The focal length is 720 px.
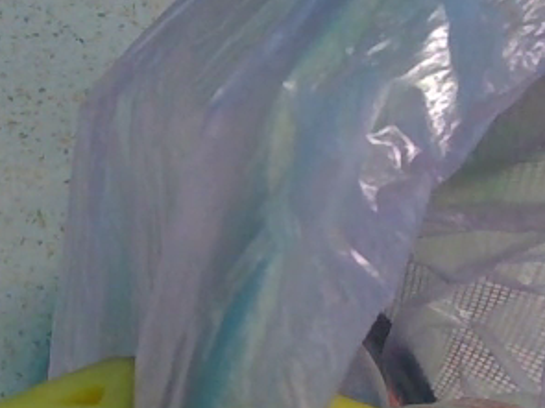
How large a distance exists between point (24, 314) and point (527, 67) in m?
0.295

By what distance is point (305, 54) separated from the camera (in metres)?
0.067

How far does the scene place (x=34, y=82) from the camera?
0.351m

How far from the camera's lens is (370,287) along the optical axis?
0.207 feet

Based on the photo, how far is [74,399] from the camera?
3.12 inches

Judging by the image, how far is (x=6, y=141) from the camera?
1.111 ft

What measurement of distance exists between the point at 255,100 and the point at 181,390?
27mm

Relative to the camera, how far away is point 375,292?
6.4cm

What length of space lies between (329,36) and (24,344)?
0.958ft

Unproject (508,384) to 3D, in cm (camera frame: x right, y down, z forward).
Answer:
(8.0, 6.1, 26.8)

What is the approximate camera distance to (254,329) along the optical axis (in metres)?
0.060

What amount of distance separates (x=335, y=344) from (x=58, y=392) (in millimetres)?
36

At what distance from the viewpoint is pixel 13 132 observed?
13.43 inches

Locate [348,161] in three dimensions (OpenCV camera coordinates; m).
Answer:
(0.006, -0.004, 0.063)

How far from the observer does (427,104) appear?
6.6 centimetres

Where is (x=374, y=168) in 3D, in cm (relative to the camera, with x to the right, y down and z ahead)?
(0.9, -0.3, 6.4)
